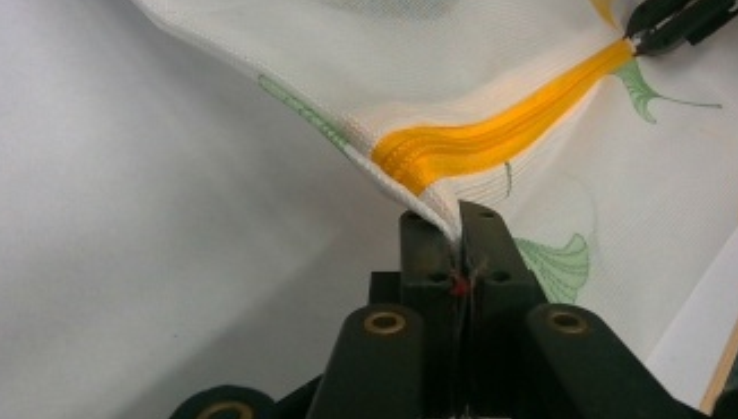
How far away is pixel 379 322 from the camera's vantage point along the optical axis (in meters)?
0.074

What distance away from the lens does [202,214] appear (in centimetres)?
12.8

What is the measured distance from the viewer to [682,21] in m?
0.217

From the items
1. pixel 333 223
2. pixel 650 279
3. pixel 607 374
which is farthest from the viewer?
pixel 650 279

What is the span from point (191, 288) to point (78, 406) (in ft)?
0.105

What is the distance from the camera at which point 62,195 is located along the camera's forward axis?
4.70 inches

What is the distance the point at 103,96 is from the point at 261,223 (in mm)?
53

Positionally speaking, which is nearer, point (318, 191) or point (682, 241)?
point (318, 191)

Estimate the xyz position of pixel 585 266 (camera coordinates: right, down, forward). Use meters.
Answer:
(0.071, 0.019, 0.156)

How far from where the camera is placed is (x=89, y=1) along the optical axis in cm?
14.6

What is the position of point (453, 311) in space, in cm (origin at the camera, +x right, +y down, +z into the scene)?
(1.4, 1.7, 7.9)

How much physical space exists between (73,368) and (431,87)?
131 mm

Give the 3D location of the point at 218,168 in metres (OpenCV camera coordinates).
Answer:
(-0.040, -0.011, 0.134)

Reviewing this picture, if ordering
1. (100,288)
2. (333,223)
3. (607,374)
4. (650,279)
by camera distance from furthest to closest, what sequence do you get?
(650,279)
(333,223)
(100,288)
(607,374)

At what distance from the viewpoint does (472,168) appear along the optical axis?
150mm

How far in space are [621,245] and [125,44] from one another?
170 millimetres

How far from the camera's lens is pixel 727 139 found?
0.222m

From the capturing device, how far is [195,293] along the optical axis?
0.118 metres

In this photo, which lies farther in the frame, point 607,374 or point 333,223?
point 333,223

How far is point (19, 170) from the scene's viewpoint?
0.119 metres

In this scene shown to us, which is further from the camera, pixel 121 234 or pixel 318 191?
pixel 318 191

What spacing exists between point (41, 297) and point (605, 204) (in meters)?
0.171
